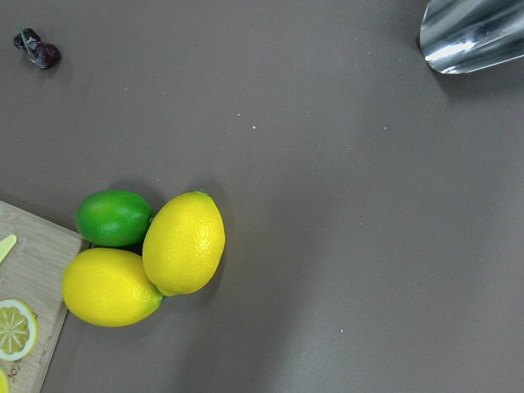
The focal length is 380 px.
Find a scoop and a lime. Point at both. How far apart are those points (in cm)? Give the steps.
Scoop: at (468, 36), depth ~ 31.5 cm
Lime: at (113, 217), depth ~ 32.9 cm
Gap in the image plane ~ 33.7 cm
Depth gap = 32.9 - 31.5 = 1.4 cm
Total distance = sqrt(gap in the image plane**2 + depth gap**2) = sqrt(33.7**2 + 1.4**2) = 33.7 cm
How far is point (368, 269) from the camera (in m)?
0.330
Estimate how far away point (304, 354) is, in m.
0.335
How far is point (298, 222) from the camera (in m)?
0.344
